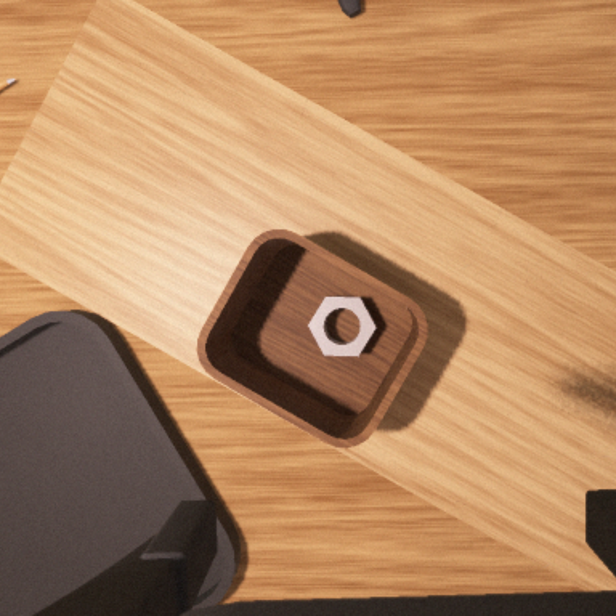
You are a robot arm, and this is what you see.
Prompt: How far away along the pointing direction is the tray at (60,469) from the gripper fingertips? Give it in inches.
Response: 12.2 inches.

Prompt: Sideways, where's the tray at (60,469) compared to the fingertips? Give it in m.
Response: Around 0.212 metres to the left.

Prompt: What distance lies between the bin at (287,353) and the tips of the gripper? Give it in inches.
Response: I'd put it at 12.2 inches.

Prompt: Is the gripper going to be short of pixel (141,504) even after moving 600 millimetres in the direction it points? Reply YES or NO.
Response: NO

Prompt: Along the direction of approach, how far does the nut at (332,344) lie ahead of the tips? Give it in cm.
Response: About 28.5 centimetres along the axis.

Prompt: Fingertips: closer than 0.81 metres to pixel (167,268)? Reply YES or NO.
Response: YES

